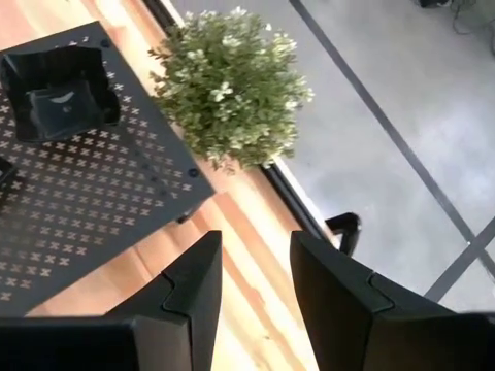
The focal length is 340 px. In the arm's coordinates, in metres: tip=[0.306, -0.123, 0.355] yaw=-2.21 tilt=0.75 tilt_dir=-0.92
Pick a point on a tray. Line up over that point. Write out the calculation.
Tray: at (78, 223)
Where the gripper would land: (180, 284)
Error right in the picture ≈ -0.094 m
Error up in the picture ≈ 0.050 m
Picture right, in the arm's axes = (cos(yaw), sin(yaw)) = (cos(-2.21), sin(-2.21)) = (-0.597, -0.803)
Picture up, in the arm's axes = (-sin(yaw), cos(yaw)) = (0.803, -0.597)
Move = error right × picture right + error up × picture up = -0.094 × (-0.597, -0.803) + 0.050 × (0.803, -0.597) = (0.096, 0.046) m
Target = tip + move = (0.306, -0.123) + (0.096, 0.046) = (0.402, -0.077) m
Distance to move = √(0.096² + 0.046²) = 0.106 m
Lined up before the move (within 0.02 m)? 0.106 ≥ 0.02, so no
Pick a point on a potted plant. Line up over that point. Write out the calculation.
Potted plant: at (233, 83)
Where the gripper would land: (180, 284)
Error right in the picture ≈ 0.038 m
Error up in the picture ≈ 0.198 m
Picture right, in the arm's axes = (cos(yaw), sin(yaw)) = (cos(-2.21), sin(-2.21)) = (-0.597, -0.803)
Picture up, in the arm's axes = (-sin(yaw), cos(yaw)) = (0.803, -0.597)
Move = error right × picture right + error up × picture up = 0.038 × (-0.597, -0.803) + 0.198 × (0.803, -0.597) = (0.136, -0.149) m
Target = tip + move = (0.306, -0.123) + (0.136, -0.149) = (0.442, -0.272) m
Distance to move = √(0.136² + (-0.149)²) = 0.202 m
Lined up before the move (within 0.02 m)? 0.202 ≥ 0.02, so no
